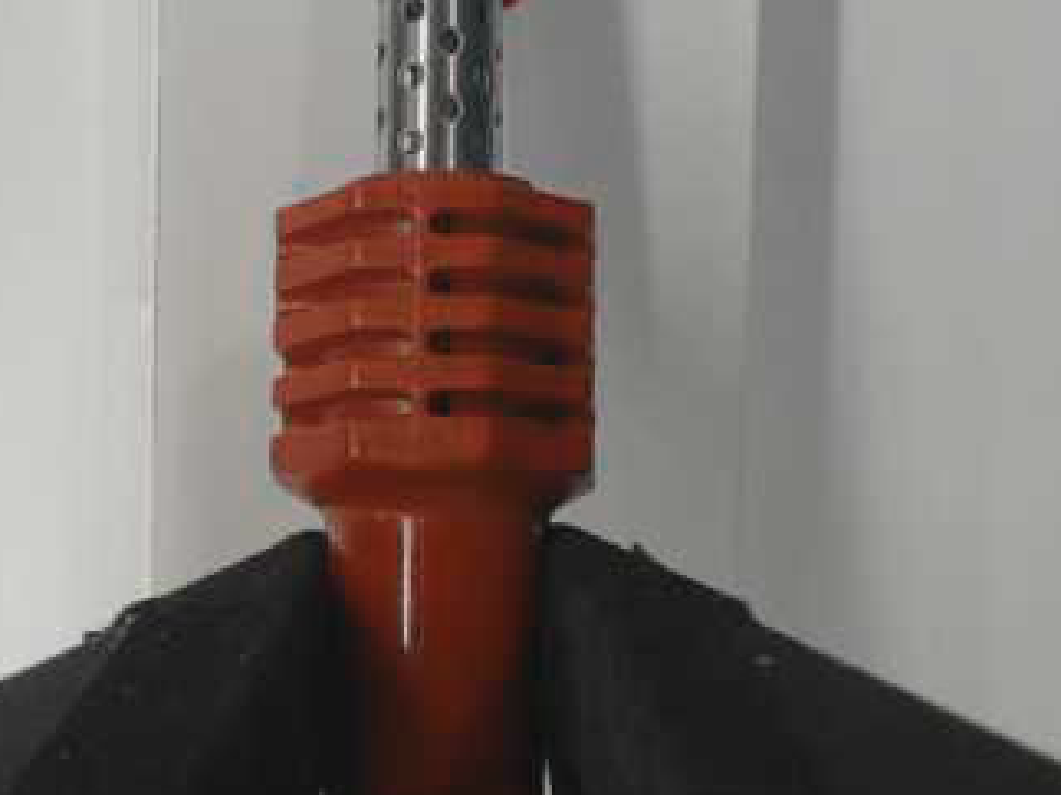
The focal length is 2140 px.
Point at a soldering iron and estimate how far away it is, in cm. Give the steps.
Position in the image: (428, 668)
Edges: (274, 438), (589, 438)
Span in the image = 589 − 274 = 315 px
Actual span ≈ 2.3 cm
Depth = focal length × actual span ÷ span in the image = 2140 × 2.3 ÷ 315 = 15.6 cm
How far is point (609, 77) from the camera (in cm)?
19.8
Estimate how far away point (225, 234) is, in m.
0.20
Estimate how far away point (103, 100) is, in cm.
20.1
